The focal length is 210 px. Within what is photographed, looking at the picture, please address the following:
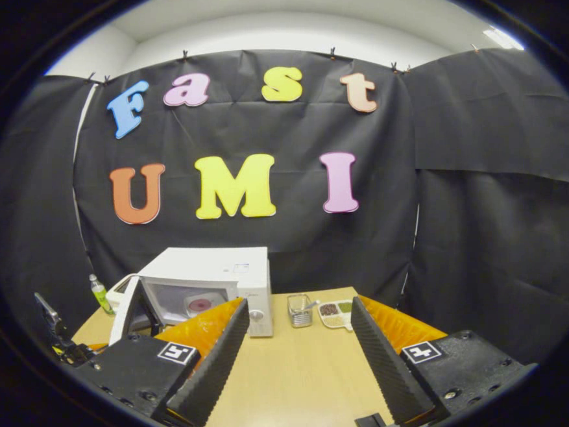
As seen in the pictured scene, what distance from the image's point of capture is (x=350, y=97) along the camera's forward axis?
2.846 feet

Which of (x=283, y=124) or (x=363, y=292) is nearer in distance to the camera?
(x=283, y=124)

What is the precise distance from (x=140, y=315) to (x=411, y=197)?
1.336 meters

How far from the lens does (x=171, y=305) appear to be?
0.563m

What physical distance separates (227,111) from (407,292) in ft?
4.880

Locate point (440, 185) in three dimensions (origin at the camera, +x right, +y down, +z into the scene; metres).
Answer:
(0.756, -0.166, 0.800)

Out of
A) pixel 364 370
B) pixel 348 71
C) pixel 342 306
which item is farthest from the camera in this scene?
pixel 348 71

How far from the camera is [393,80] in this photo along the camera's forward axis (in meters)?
0.851

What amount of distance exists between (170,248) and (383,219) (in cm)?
101.1

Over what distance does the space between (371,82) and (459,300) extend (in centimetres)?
135.0

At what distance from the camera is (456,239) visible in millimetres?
721

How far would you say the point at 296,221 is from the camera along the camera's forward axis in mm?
942

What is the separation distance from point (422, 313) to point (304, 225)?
90.5cm

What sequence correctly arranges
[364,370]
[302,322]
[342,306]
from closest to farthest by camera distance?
[364,370] < [302,322] < [342,306]

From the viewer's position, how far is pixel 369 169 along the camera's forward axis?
36.71 inches

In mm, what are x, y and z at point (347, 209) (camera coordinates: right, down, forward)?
(297, -20, 954)

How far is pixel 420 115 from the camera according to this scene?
83.6cm

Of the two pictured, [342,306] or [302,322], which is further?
[342,306]

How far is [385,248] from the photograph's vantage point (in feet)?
3.305

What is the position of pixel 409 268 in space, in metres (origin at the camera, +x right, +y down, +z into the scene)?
(0.737, 0.361, 1.031)

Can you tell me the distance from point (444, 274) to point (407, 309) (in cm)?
40.4

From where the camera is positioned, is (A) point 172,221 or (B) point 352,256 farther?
(B) point 352,256

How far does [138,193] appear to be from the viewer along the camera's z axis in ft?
2.619
